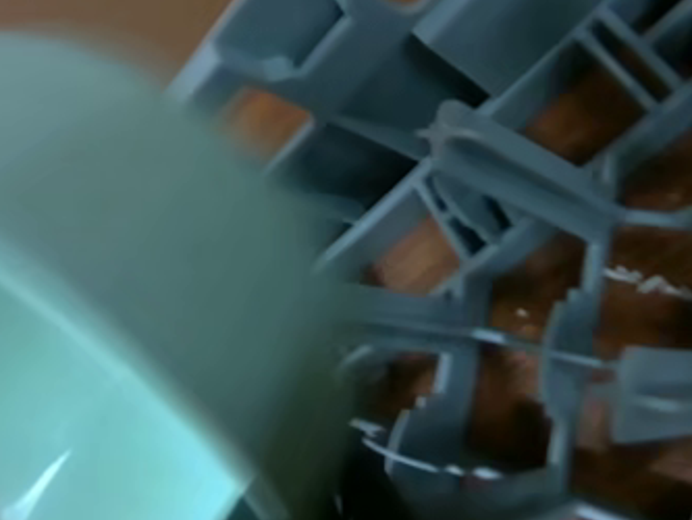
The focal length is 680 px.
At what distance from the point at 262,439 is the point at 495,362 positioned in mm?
131

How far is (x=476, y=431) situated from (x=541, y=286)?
0.149ft

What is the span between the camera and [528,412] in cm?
18.6

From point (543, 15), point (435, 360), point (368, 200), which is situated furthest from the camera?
point (368, 200)

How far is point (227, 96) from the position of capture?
0.171 metres

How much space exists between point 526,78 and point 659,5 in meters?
0.038

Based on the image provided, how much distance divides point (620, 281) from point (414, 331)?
0.055 metres

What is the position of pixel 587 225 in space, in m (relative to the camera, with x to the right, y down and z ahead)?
(0.061, -0.009, 0.174)

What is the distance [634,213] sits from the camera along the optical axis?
176 millimetres

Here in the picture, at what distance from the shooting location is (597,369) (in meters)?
0.175

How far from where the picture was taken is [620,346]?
175mm

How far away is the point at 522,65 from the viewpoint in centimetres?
19.2

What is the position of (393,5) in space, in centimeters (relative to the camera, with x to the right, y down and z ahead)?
(1.2, -6.3, 16.4)

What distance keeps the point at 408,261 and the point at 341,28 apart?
85 mm

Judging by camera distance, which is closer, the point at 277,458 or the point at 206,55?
the point at 277,458

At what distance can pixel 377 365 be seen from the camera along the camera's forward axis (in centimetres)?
22.3

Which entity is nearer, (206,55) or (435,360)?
(206,55)

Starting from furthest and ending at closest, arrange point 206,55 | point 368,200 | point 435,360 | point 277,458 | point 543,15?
point 368,200 → point 435,360 → point 543,15 → point 206,55 → point 277,458

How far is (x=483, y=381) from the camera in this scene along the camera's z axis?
19.7cm

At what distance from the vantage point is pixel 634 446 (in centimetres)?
16.8

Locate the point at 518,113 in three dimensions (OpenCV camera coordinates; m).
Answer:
(0.051, -0.043, 0.200)

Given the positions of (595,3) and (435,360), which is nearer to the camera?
(595,3)
